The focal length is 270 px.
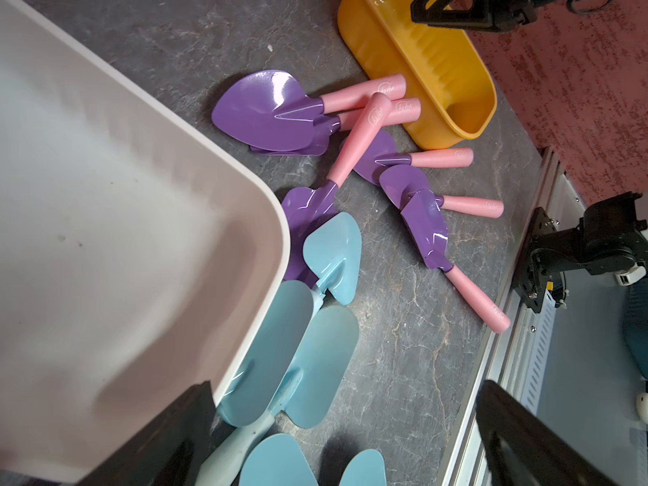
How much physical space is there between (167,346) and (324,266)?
0.127 meters

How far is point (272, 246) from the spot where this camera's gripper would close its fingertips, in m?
0.122

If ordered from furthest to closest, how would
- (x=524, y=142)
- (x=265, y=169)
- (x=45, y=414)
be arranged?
1. (x=524, y=142)
2. (x=265, y=169)
3. (x=45, y=414)

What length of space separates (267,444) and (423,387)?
0.590 feet

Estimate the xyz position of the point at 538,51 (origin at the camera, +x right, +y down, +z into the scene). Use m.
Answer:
(0.444, -0.370, 0.528)

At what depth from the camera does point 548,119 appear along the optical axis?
0.583 m

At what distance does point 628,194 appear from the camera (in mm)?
353

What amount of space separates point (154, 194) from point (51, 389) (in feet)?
0.417

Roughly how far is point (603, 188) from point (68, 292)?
3.056 feet

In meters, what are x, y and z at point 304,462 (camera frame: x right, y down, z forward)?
(-0.014, 0.155, 0.208)

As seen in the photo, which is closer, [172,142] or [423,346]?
[172,142]

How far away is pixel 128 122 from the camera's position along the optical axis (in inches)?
7.46

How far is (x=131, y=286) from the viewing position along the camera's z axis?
0.653 feet

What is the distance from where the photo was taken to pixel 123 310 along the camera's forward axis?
194 millimetres

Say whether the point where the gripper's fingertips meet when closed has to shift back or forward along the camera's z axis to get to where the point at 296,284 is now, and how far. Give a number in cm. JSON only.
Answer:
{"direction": "forward", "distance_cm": 11.3}

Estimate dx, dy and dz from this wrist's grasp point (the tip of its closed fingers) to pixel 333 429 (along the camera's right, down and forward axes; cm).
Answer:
(0.2, 10.4, 14.6)

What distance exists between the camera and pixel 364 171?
12.32 inches

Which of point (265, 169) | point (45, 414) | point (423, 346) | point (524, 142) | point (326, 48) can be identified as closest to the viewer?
point (45, 414)

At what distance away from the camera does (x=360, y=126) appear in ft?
0.906

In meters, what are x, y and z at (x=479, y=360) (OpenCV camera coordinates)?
(0.205, 0.144, 0.345)

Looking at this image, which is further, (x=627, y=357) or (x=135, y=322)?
(x=627, y=357)

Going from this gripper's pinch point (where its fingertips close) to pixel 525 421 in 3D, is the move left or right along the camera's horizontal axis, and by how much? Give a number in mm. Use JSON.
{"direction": "right", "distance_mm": 47}

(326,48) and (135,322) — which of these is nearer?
(135,322)

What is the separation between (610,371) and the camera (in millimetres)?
508

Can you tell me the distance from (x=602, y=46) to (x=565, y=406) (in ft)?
1.986

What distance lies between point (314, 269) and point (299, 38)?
0.855 ft

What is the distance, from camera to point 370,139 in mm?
280
